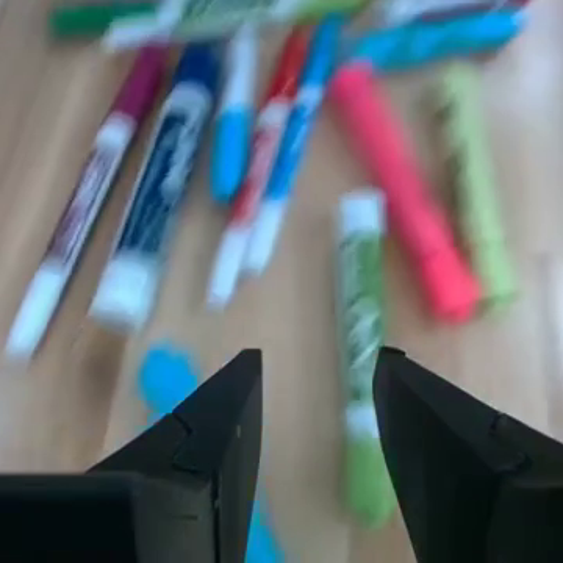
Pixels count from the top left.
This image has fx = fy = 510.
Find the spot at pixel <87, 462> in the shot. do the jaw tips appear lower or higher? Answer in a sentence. In the shot, the jaw tips appear higher than the spot at pixel <87, 462>.
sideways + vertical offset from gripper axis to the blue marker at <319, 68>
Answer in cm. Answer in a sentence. The alignment correction needed for the blue marker at <319, 68> in the gripper's own frame is 0.9 cm to the right and 7.0 cm up.
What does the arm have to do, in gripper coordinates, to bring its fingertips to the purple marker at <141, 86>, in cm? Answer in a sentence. The fingertips will meet the purple marker at <141, 86> after a gripper-frame move of 6.3 cm to the left, 6.1 cm up and 11.5 cm forward.
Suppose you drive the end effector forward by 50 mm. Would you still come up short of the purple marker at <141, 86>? Yes.
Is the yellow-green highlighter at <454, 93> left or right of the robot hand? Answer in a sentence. To center on the yellow-green highlighter at <454, 93>, the arm must translate right.
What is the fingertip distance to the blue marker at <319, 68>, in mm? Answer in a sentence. The blue marker at <319, 68> is located 163 mm from the end effector's fingertips.
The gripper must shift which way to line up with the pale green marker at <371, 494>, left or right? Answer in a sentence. Relative to the gripper, the pale green marker at <371, 494> is on the right.
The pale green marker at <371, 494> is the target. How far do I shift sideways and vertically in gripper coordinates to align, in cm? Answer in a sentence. Aligning the claw with the pale green marker at <371, 494> in the gripper frame takes 2.1 cm to the right and 6.6 cm down.
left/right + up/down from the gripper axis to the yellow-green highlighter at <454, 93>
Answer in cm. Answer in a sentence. The in-plane displacement from the gripper axis to the yellow-green highlighter at <454, 93> amounts to 7.5 cm to the right and 6.0 cm up.
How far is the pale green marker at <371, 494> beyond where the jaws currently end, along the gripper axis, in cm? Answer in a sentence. To be level with the pale green marker at <371, 494>, the gripper must still advance 3.7 cm.
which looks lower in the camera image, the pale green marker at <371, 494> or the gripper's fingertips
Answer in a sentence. In the camera image, the pale green marker at <371, 494> appears lower than the gripper's fingertips.
